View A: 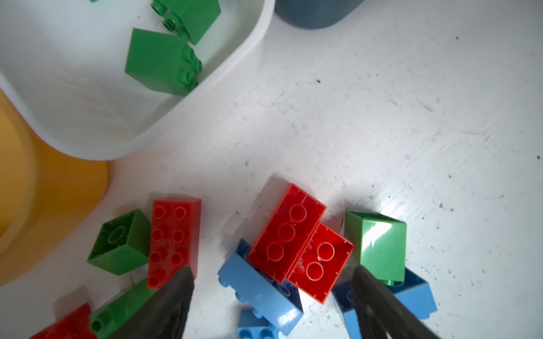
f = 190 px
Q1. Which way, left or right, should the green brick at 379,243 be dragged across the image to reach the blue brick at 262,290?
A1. Left

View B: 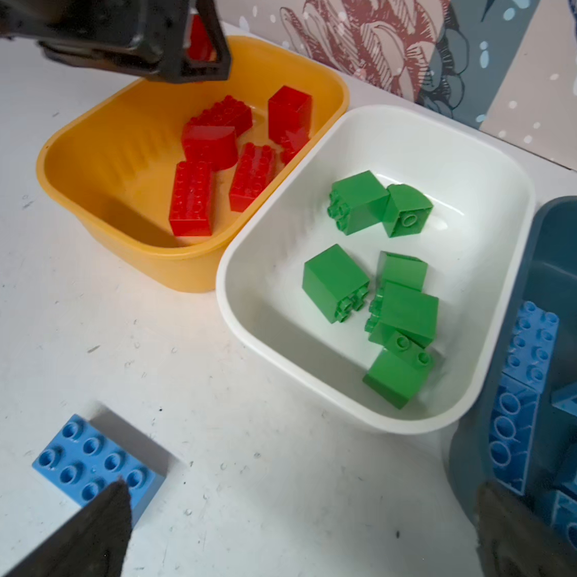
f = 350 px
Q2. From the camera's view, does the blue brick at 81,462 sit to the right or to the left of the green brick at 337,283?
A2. Left

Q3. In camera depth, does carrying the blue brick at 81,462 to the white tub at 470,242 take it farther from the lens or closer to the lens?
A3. Farther

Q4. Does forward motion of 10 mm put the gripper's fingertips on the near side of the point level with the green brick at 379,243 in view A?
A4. Yes

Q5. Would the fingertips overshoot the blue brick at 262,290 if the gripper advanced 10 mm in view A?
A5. No

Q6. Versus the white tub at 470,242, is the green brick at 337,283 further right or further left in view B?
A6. Left

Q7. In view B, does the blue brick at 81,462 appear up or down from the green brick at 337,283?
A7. Down

